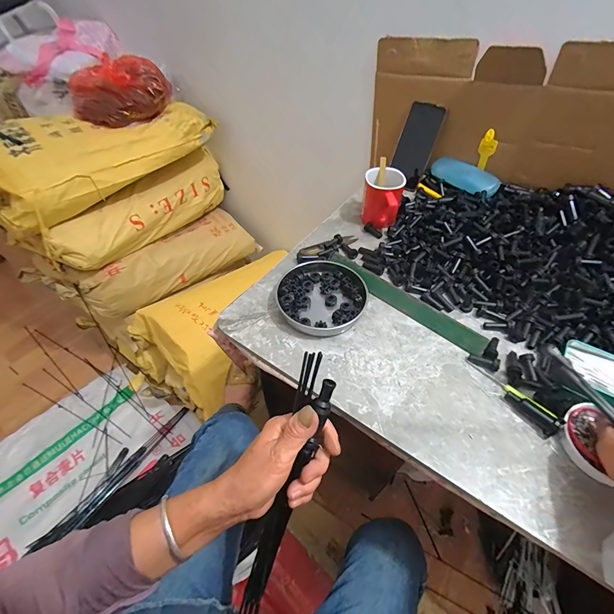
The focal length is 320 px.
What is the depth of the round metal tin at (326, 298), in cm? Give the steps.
Opposite edges: (275, 298), (367, 298)
Physical size across the view ≈ 14.5 cm
Size in pixels = 367 − 275 = 92 px
Depth = focal length × physical size ÷ size in pixels = 320 × 14.5 ÷ 92 = 50.4 cm
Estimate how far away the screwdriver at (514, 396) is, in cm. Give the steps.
Opposite edges: (470, 356), (556, 434)
Physical size across the view ≈ 14.6 cm
Size in pixels = √((556 − 470)² + (434 − 356)²) = 116 px
Depth = focal length × physical size ÷ size in pixels = 320 × 14.6 ÷ 116 = 40.3 cm
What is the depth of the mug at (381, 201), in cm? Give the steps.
Opposite edges: (386, 166), (380, 229)
Physical size across the view ≈ 11.9 cm
Size in pixels = √((386 − 380)² + (229 − 166)²) = 63 px
Depth = focal length × physical size ÷ size in pixels = 320 × 11.9 ÷ 63 = 60.4 cm
